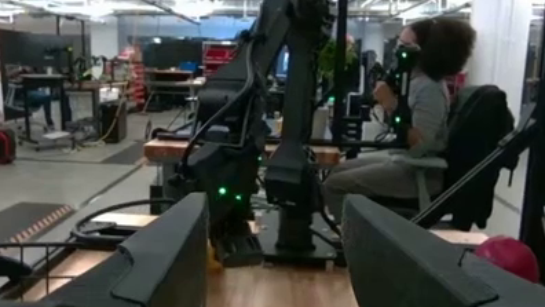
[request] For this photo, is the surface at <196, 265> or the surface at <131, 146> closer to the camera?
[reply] surface at <196, 265>
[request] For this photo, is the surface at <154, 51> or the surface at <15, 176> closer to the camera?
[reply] surface at <15, 176>
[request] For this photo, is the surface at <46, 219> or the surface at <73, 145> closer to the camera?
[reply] surface at <46, 219>
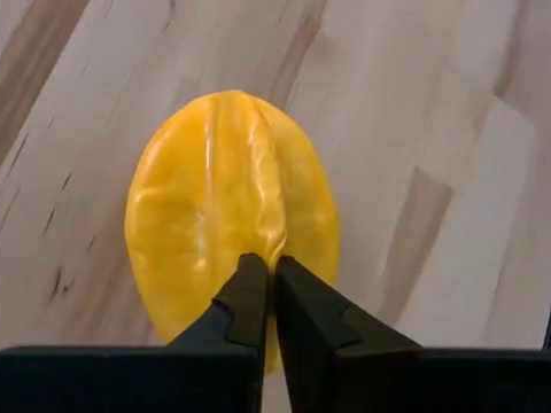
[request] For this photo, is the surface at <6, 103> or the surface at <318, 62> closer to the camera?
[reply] surface at <6, 103>
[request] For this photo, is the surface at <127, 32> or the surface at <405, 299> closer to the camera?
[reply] surface at <127, 32>
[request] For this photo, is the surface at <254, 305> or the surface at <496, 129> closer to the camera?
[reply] surface at <254, 305>
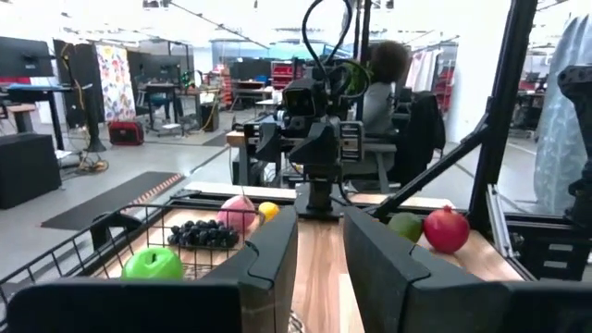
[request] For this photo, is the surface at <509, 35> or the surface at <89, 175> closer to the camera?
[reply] surface at <509, 35>
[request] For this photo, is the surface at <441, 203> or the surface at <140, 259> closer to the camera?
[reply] surface at <140, 259>
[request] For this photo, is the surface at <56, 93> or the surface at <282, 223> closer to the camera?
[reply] surface at <282, 223>
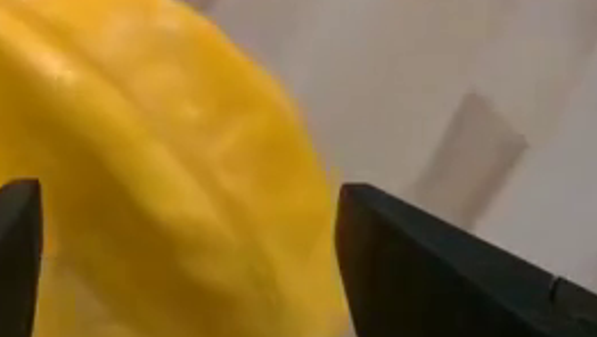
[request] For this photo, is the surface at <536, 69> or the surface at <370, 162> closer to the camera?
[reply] surface at <370, 162>
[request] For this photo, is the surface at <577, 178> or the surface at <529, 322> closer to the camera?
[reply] surface at <529, 322>
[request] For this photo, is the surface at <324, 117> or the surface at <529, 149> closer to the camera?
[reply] surface at <324, 117>
